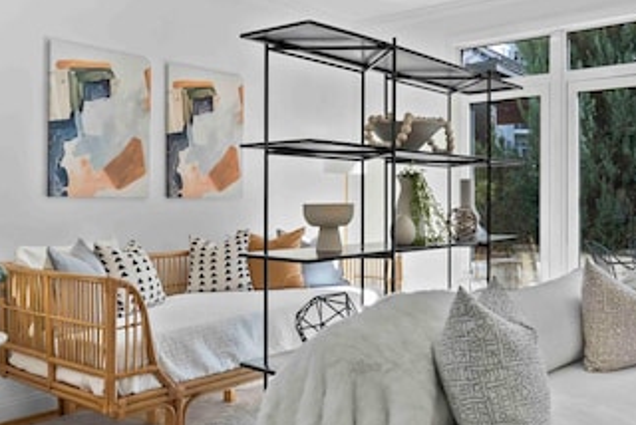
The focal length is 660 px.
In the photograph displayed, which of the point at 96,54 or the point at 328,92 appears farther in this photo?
the point at 328,92

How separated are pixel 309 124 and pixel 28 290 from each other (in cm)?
254

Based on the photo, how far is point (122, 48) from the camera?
410 centimetres

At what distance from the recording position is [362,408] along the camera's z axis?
1766 mm

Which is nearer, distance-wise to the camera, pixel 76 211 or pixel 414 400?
pixel 414 400

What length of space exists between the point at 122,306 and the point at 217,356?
49cm

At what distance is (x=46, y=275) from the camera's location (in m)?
3.14

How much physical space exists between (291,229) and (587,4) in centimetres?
264

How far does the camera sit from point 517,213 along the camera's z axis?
15.7 ft

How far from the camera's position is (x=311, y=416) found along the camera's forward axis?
1.84 metres

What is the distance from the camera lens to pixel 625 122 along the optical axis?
13.7 feet

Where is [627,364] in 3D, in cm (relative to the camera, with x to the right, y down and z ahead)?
(127, 63, 260)

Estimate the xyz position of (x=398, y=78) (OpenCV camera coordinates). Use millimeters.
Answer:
(371, -609, 2969)

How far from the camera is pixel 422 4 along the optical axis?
507 centimetres

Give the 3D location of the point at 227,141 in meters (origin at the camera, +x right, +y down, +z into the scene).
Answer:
(-0.59, -0.48, 4.61)

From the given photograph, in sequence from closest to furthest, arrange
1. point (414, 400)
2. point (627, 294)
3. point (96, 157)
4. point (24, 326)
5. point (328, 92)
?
point (414, 400)
point (627, 294)
point (24, 326)
point (96, 157)
point (328, 92)

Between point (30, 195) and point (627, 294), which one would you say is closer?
point (627, 294)

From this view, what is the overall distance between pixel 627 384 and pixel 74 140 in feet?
10.2

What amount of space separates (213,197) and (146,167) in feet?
1.71

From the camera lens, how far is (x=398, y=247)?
2.68 metres

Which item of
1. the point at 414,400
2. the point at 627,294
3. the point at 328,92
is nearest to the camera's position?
the point at 414,400

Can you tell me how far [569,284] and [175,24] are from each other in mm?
2944

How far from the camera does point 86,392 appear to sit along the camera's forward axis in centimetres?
302
